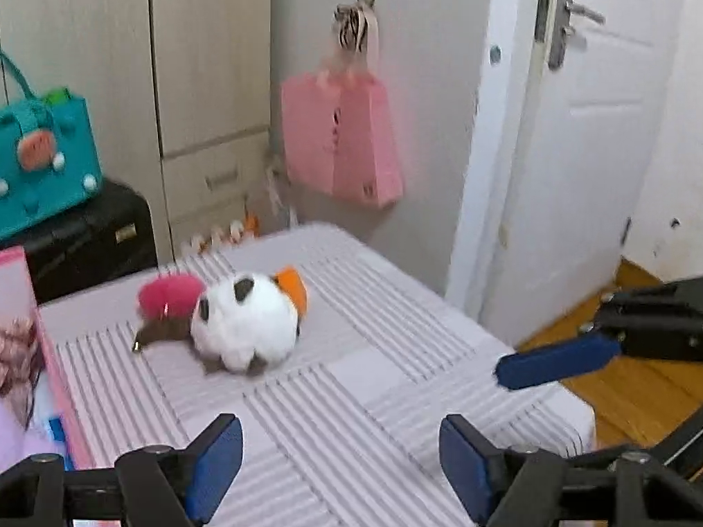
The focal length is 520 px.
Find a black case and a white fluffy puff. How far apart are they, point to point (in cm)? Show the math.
Black case: pixel (101, 240), depth ≈ 92.2 cm
White fluffy puff: pixel (244, 318), depth ≈ 37.9 cm
Gap across the image ≈ 40.5 cm
Depth gap = 92.2 − 37.9 = 54.3 cm
Straight-line distance = √(gap across the image² + depth gap²) = √(40.5² + 54.3²) = 67.7 cm
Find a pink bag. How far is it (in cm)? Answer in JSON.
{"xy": [336, 115], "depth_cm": 108.7}
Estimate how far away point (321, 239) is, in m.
0.598
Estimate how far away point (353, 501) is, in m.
0.319
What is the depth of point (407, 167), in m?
1.064
